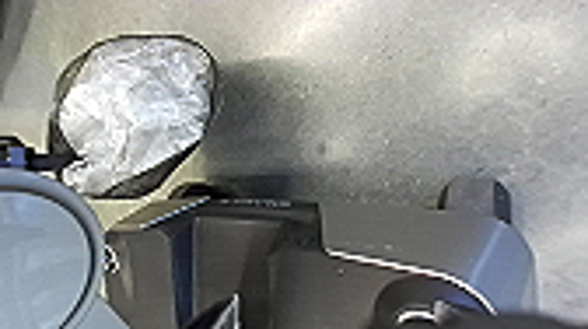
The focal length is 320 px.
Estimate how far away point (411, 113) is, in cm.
50.1
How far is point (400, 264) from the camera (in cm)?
27.5
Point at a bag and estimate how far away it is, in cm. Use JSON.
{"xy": [134, 110], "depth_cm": 42.6}
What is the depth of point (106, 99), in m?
0.435
